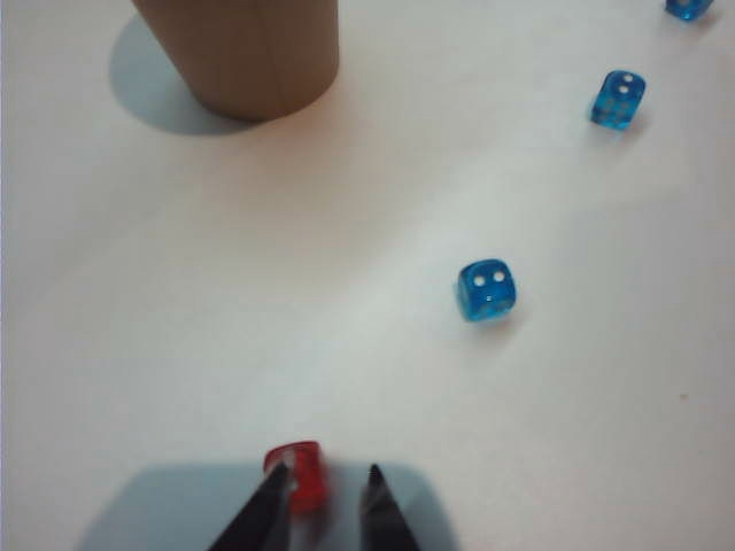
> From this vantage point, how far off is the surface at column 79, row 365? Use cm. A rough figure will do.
The distance from the camera to the surface at column 79, row 365 is 13 cm.
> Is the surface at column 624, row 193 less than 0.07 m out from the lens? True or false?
false
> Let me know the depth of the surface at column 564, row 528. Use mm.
The distance from the camera to the surface at column 564, row 528 is 110 mm.
